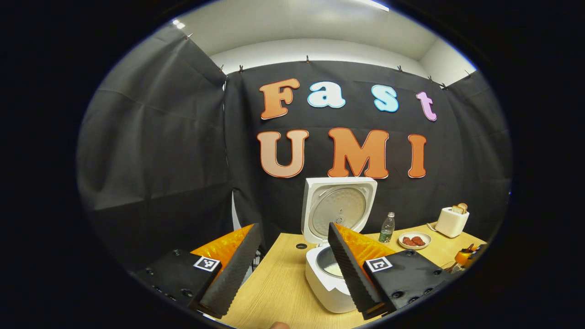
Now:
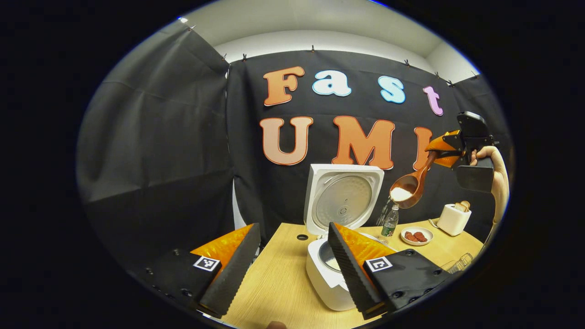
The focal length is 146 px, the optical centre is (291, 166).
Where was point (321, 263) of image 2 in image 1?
[320, 270]
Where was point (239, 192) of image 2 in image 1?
[238, 204]
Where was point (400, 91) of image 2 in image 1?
[393, 99]
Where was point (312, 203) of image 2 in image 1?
[308, 214]
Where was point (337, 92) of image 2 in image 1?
[331, 103]
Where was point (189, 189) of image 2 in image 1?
[190, 201]
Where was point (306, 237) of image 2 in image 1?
[305, 246]
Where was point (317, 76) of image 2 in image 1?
[312, 88]
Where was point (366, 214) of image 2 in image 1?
[361, 223]
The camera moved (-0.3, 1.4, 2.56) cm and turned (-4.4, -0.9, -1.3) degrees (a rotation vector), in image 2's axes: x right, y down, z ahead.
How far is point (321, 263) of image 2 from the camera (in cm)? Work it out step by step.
Same point in image 1: (320, 270)
Lens distortion: too large to triangulate
Depth: about 27.2 cm
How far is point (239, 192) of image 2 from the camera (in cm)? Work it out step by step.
Same point in image 1: (238, 204)
Lens distortion: too large to triangulate
Depth: about 94.1 cm
